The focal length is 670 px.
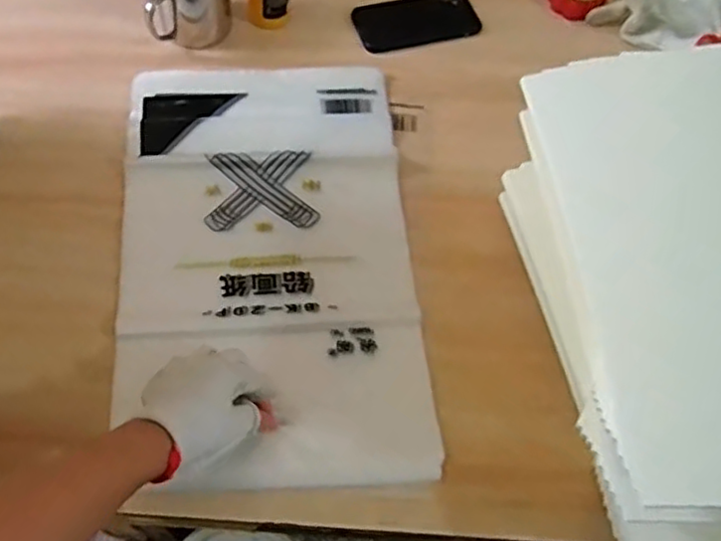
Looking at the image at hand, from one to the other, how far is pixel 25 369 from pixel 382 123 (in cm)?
44.7

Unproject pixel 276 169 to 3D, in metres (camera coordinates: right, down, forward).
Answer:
(-0.089, -0.106, 0.692)

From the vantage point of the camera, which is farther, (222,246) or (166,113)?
(166,113)

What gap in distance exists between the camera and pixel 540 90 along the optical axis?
1.993 ft

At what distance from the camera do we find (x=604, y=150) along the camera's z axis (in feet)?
1.938

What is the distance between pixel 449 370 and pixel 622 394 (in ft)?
0.593

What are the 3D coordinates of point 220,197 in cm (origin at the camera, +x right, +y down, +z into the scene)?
(-14.6, -7.6, 67.5)

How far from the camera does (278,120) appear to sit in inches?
28.71

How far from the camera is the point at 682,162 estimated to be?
56.8cm

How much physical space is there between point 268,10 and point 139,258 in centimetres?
34.5

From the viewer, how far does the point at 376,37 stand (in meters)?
0.808

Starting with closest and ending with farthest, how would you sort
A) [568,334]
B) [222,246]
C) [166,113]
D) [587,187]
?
[568,334]
[587,187]
[222,246]
[166,113]

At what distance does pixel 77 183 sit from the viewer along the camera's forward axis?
2.156ft

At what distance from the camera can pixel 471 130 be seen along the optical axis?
763mm

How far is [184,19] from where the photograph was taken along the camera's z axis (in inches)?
29.88

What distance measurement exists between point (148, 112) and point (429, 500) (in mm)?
488

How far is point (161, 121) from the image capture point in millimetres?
708

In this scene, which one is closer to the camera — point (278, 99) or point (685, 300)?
point (685, 300)

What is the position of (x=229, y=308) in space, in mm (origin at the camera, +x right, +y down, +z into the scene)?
(-125, 36, 617)

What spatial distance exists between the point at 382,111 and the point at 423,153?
0.068 metres

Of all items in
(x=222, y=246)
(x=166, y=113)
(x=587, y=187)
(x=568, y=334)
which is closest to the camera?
(x=568, y=334)
